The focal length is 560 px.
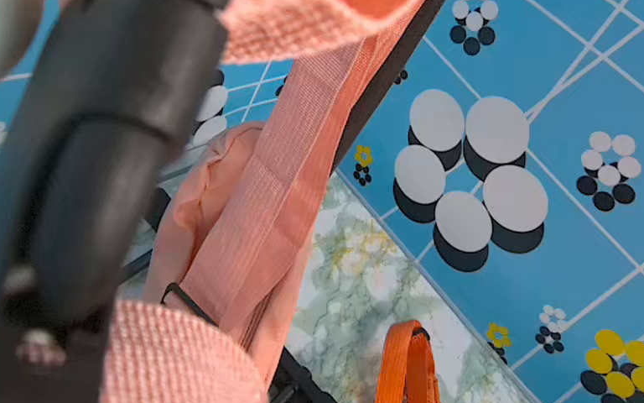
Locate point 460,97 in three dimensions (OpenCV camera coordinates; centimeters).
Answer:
(17.2, -12.8, 74.2)

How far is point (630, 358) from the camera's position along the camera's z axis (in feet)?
2.350

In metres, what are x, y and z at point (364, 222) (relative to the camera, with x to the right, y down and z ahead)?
(0.053, 0.021, 0.798)

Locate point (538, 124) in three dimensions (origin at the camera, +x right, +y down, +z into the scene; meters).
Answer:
(0.246, -0.089, 0.692)

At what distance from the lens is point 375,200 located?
882 millimetres

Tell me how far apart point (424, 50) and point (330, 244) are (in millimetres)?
267

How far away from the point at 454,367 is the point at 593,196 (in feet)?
0.792

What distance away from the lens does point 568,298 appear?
0.740 metres

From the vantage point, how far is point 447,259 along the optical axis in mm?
830

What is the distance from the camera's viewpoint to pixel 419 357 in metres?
0.656

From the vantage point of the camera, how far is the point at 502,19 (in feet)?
2.218

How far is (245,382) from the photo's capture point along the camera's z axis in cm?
8.4

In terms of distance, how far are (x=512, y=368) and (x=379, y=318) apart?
22.0 centimetres

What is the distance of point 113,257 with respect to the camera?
5.9cm

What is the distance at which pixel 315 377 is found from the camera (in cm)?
62.7
